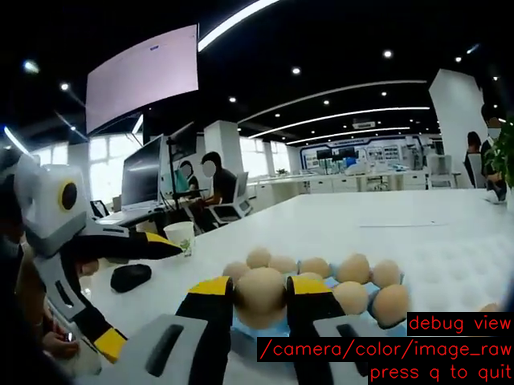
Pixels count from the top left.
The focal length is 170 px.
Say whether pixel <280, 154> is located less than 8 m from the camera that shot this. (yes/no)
yes

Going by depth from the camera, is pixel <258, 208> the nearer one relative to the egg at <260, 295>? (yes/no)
no

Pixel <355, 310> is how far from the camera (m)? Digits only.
0.11

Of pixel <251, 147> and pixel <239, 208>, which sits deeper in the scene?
pixel <251, 147>

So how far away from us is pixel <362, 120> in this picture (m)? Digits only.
4.87

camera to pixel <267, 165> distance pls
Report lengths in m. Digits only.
5.96

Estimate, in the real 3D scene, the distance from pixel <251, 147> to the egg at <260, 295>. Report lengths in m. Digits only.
6.05

